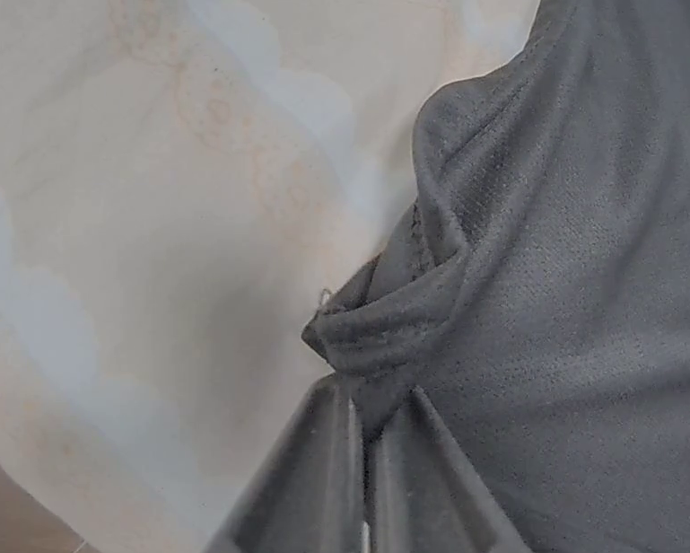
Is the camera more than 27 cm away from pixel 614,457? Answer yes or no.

No

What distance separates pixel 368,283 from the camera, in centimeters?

Its depth is about 11.2 cm.

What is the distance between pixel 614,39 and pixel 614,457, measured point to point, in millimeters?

I get 155 mm.

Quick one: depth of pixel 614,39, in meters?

Depth: 0.156 m.

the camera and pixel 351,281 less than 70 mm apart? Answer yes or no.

No

